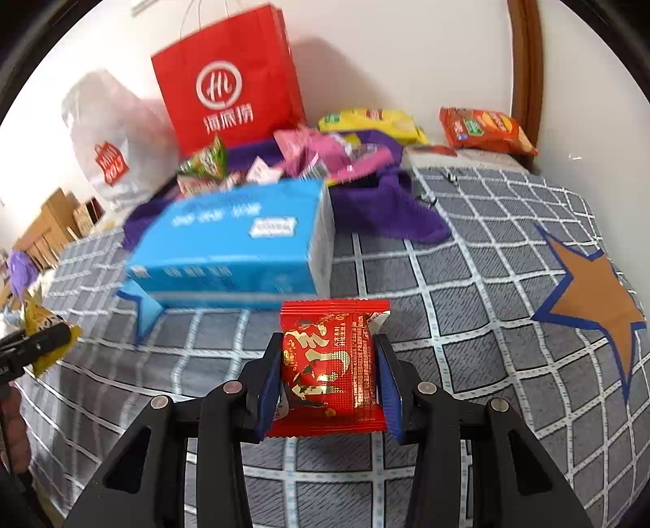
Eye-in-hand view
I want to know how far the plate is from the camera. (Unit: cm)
No plate in view, so I can't say.
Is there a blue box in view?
yes
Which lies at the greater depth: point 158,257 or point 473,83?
point 473,83
